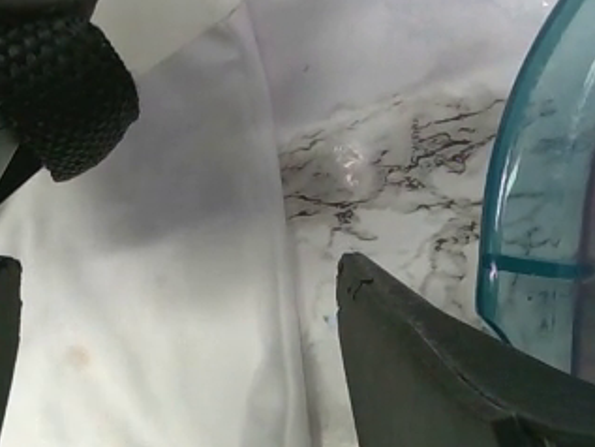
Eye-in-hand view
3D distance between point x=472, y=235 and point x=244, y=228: 73 millimeters
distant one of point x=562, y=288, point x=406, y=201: point x=406, y=201
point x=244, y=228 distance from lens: 247 millimeters
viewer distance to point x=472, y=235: 219 millimeters
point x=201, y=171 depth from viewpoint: 253 millimeters
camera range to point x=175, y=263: 258 millimeters
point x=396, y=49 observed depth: 225 millimeters
